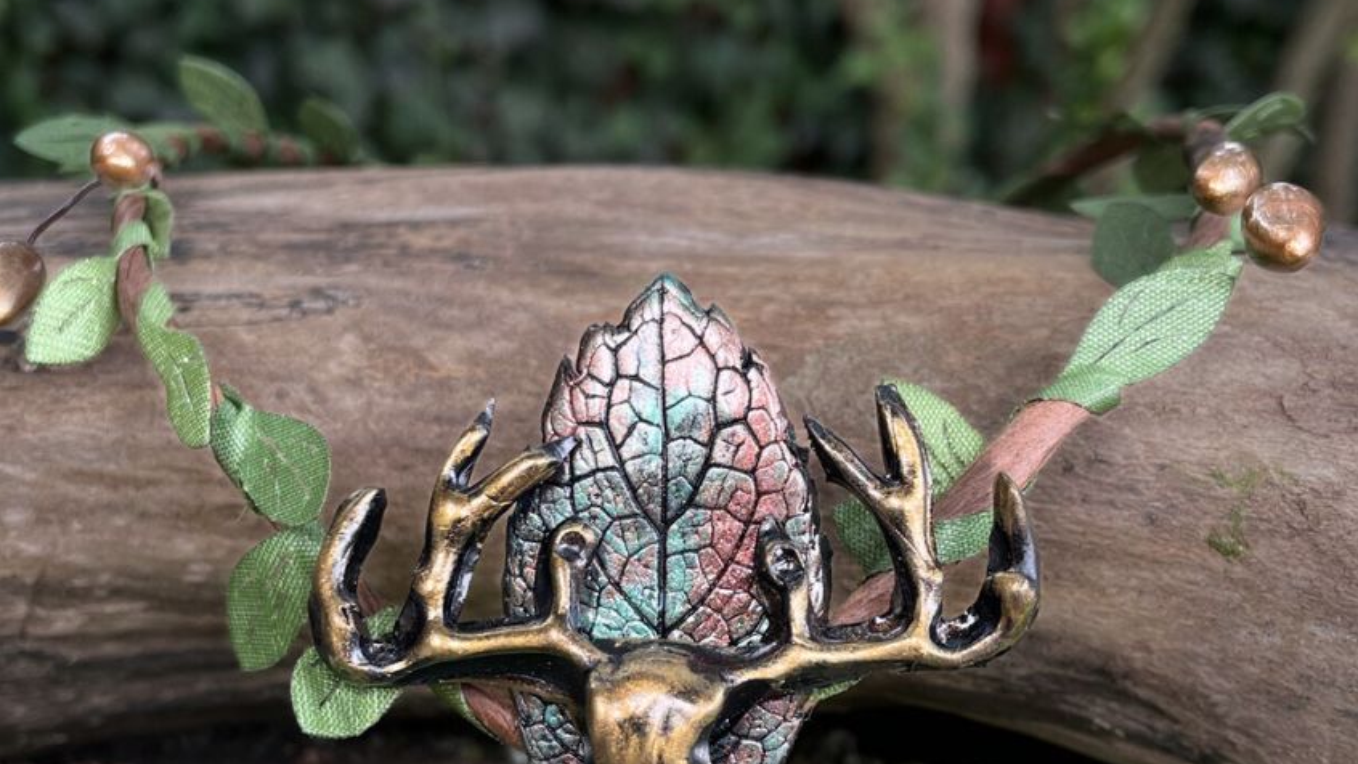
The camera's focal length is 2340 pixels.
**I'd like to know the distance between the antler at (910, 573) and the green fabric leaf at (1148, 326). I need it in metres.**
0.049 metres

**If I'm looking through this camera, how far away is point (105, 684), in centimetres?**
34.8 centimetres

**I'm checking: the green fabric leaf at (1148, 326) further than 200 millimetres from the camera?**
yes

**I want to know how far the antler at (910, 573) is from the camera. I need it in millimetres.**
289 millimetres

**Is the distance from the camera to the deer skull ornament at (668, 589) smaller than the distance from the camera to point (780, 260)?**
yes

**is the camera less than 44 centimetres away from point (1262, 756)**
yes

